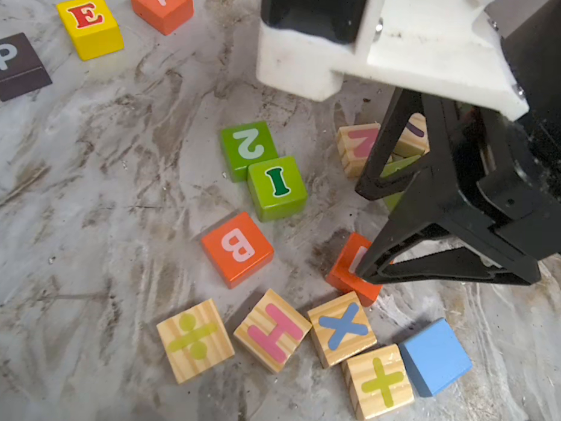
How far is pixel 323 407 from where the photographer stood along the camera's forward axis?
21.3 cm

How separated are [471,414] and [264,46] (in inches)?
8.33

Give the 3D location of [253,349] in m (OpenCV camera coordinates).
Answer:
(-0.013, 0.066, 0.207)

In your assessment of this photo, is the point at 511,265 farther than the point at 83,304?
No

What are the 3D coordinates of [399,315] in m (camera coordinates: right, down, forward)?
(0.072, 0.060, 0.236)

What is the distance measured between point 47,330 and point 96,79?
151mm

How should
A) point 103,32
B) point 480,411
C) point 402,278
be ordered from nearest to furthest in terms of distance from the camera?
1. point 402,278
2. point 480,411
3. point 103,32

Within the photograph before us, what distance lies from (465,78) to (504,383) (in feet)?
0.607

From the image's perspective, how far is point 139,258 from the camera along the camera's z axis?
0.773ft

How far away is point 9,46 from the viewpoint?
266 mm

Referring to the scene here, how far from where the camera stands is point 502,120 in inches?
4.97

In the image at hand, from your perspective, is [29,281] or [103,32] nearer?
[29,281]

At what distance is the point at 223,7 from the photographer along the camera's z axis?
0.321 metres

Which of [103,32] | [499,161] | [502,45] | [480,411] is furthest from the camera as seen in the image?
[103,32]

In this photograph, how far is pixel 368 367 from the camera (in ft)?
0.686

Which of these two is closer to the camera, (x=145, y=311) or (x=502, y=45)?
(x=502, y=45)

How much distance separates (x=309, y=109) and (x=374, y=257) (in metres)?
0.138

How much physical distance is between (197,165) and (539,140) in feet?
0.630

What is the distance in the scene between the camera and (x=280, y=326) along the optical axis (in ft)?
0.699

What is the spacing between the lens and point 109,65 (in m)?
0.287

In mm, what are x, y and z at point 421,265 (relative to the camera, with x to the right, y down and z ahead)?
(68, 25, 188)

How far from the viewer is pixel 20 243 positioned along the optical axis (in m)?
0.233

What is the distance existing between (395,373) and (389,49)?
15.5 cm
